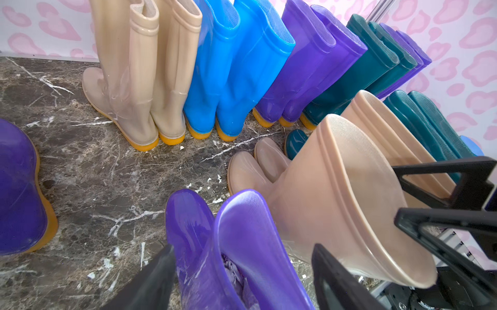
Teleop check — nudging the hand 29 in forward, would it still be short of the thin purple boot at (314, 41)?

No.

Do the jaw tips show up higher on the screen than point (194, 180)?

No.

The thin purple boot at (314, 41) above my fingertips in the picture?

Yes.

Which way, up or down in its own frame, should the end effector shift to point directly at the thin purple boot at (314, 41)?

Up.

